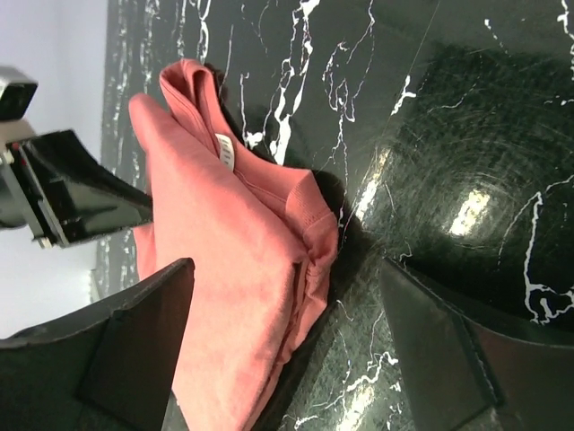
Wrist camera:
[request] If the end effector travels 1 cm straight along where it's pointed, does it stop short of the pink cloth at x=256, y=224?
[reply] Yes
